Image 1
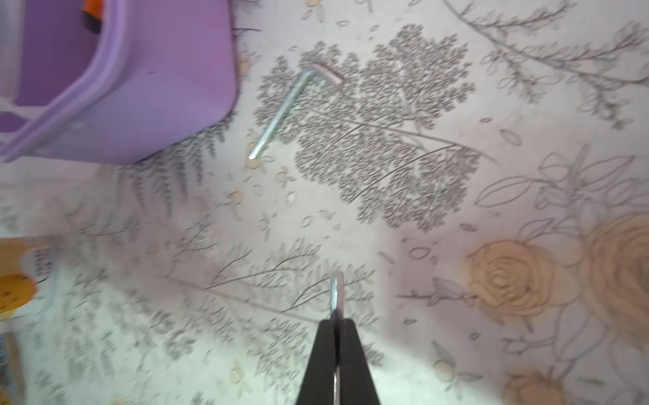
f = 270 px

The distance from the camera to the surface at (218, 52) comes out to 161 millimeters.
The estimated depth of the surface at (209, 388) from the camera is 176 millimeters.
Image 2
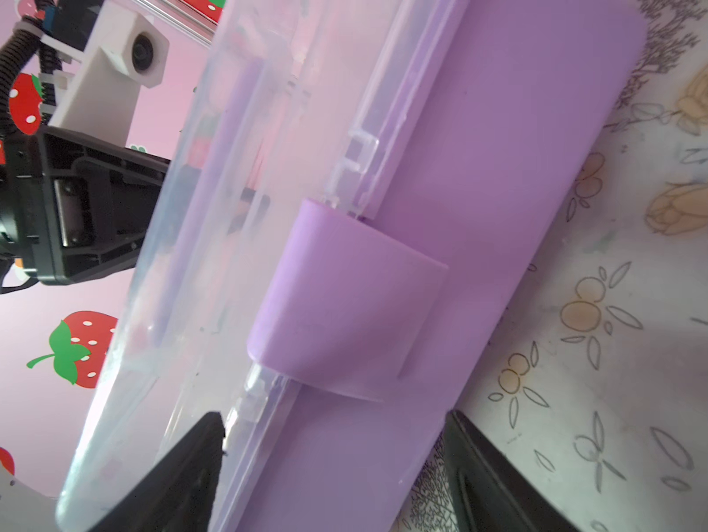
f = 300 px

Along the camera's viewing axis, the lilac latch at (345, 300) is 90 millimeters out.
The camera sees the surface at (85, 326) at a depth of 595 millimeters.
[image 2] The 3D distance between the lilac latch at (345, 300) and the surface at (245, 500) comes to 77 millimeters.
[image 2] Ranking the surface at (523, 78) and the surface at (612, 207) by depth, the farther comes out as the surface at (612, 207).
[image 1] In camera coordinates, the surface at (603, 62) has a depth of 88 millimeters.
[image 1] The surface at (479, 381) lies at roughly 105 millimeters from the camera.
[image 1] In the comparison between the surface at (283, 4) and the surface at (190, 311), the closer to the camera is the surface at (283, 4).
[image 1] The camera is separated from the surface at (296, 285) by 148 millimeters.
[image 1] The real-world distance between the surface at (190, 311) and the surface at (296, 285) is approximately 87 millimeters.
